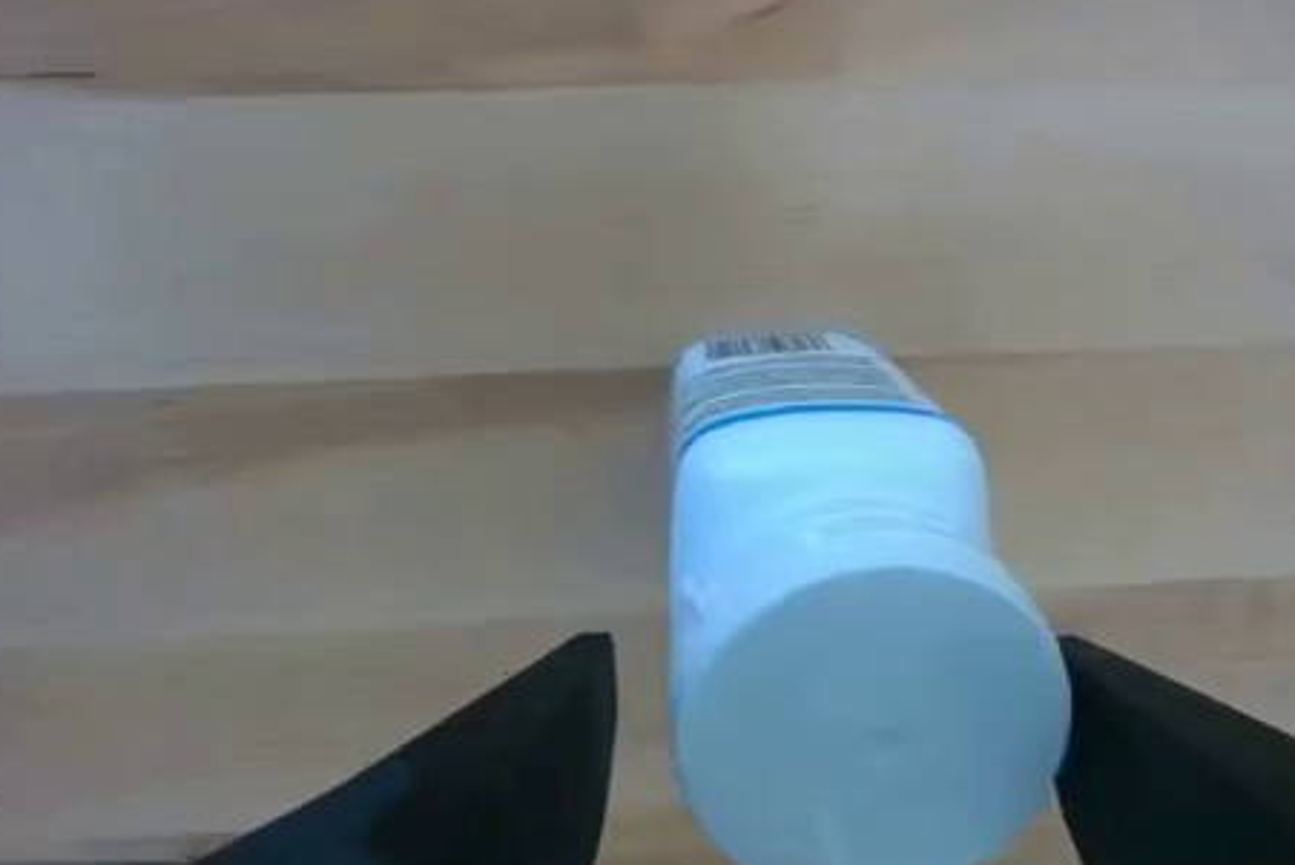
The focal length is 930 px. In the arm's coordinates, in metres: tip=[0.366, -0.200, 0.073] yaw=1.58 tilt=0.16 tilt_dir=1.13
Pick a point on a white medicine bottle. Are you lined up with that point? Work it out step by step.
White medicine bottle: pixel (831, 607)
Going straight down, the gripper lands at: (832, 673)
Error right in the picture ≈ -0.005 m
Error up in the picture ≈ 0.021 m
Picture right, in the arm's axes = (cos(yaw), sin(yaw)) = (cos(1.58), sin(1.58)) = (-0.009, 1.000)
Picture up, in the arm's axes = (-sin(yaw), cos(yaw)) = (-1.000, -0.009)
Move = error right · picture right + error up · picture up = -0.005 · (-0.009, 1.000) + 0.021 · (-1.000, -0.009) = (-0.021, -0.005) m
Goal = tip + move = (0.366, -0.200) + (-0.021, -0.005) = (0.345, -0.205) m
Distance to move = √((-0.021)² + (-0.005)²) = 0.022 m
Lined up (within 0.02 m)? 0.022 ≥ 0.02, so no
